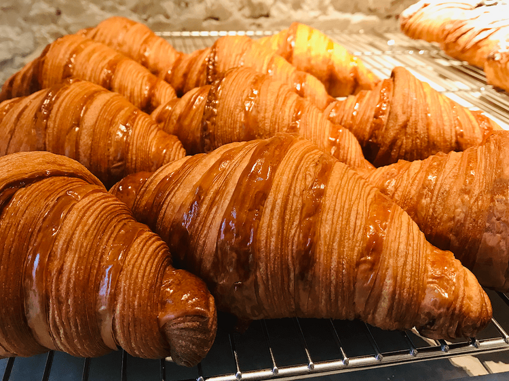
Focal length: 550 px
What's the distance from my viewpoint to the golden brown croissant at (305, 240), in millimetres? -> 223 millimetres
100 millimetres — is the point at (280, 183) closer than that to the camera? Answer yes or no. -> no
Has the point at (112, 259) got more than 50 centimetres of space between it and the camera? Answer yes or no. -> no
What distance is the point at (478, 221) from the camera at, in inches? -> 9.5 inches
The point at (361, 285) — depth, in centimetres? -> 22.3 centimetres
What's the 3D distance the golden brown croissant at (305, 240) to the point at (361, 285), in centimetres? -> 2.9 centimetres
